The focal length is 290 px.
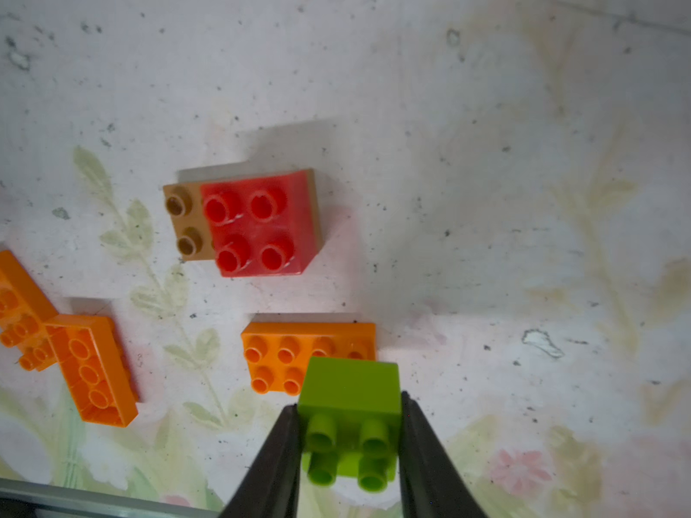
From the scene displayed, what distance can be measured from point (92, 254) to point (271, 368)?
4.31 inches

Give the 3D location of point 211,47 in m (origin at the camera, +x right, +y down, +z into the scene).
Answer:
(-0.050, -0.075, 0.108)

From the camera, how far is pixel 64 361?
6.43 inches

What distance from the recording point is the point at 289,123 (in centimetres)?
11.2

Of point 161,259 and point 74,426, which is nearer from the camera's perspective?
point 161,259

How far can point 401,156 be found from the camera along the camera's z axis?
4.28 inches

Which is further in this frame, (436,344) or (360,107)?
(436,344)

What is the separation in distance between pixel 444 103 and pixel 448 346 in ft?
0.306

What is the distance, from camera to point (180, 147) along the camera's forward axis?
12.4cm

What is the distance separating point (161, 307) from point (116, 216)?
1.87 inches

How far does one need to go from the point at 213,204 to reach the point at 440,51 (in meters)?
0.089

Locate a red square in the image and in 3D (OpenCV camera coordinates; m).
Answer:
(262, 225), at (-0.028, -0.011, 0.096)

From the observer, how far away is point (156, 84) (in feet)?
0.382

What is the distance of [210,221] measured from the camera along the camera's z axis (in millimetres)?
94

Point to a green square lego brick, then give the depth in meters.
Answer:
[350, 390], 0.094 meters

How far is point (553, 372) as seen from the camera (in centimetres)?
12.6

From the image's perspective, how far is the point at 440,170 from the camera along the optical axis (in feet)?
0.354

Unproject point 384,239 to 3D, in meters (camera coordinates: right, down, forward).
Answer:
(0.016, -0.008, 0.120)

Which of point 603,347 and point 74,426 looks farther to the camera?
point 74,426
